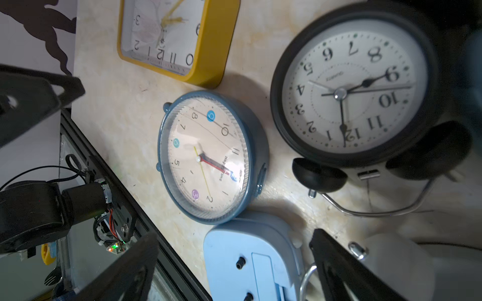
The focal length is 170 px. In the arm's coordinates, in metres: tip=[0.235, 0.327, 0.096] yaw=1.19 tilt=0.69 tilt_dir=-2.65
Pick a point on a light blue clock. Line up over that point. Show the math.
Light blue clock: pixel (250, 260)
Spot straight below the gripper: (281, 197)
Gap right in the image ≈ -0.014 m
Gap up in the image ≈ -0.044 m
Image right, in the arm's axes = (cos(yaw), sin(yaw)) = (cos(1.19), sin(1.19)) = (0.372, 0.928)
Image up, in the arm's axes = (-sin(yaw), cos(yaw)) = (-0.928, 0.372)
Move = gap right × image right + gap up × image up = -0.014 × (0.372, 0.928) + (-0.044) × (-0.928, 0.372) = (0.036, -0.029) m
New position = tip + move = (0.235, 0.327) + (0.036, -0.029) = (0.271, 0.298) m
Length of the move = √(0.036² + (-0.029)²) = 0.046 m
Lined up before the move (within 0.02 m)? 0.046 ≥ 0.02, so no
